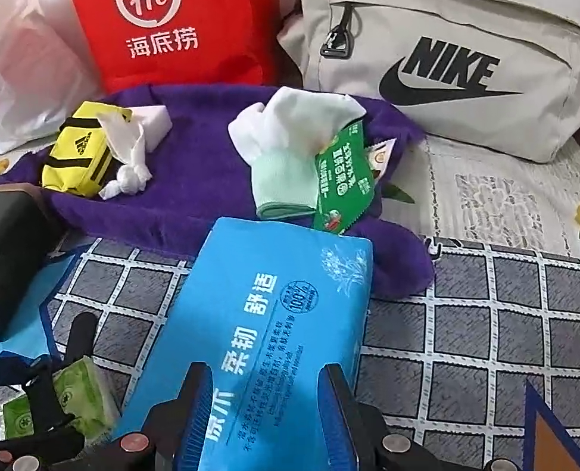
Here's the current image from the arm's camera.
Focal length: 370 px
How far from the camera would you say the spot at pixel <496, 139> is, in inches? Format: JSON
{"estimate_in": 12.8}
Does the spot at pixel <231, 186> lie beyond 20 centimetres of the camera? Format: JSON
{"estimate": true}
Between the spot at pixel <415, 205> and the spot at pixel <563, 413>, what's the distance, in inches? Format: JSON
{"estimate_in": 7.5}
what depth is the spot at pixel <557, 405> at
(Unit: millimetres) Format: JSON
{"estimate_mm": 162}
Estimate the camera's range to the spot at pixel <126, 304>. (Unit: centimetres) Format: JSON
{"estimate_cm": 23.4}
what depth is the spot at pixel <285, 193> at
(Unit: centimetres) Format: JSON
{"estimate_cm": 27.0}
